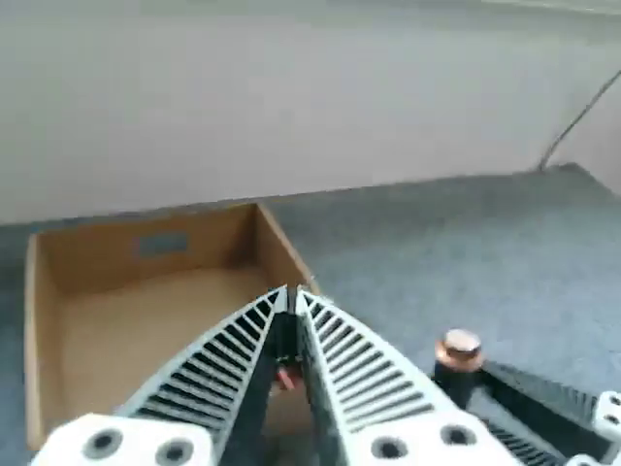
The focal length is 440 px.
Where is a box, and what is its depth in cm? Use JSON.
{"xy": [146, 320], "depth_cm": 35.8}
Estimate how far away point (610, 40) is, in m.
0.56
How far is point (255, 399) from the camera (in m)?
0.10
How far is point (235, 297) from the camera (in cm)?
38.8
